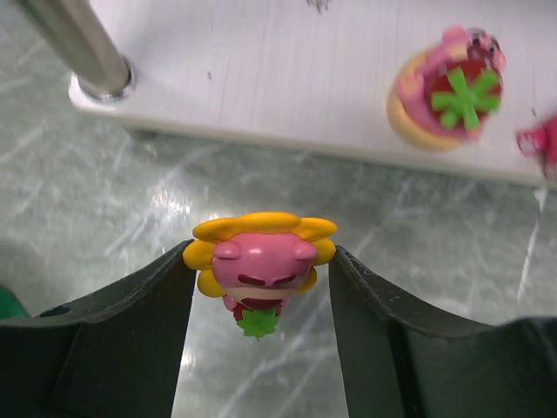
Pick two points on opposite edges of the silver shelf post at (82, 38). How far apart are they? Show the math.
True size ≈ 2.3 cm
Edges: (60, 56), (101, 23)
Size in the image = sqrt((101 - 60)^2 + (56 - 23)^2) = 53 px
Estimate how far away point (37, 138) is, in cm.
24.2
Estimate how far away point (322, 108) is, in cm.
19.3
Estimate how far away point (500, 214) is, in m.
0.261
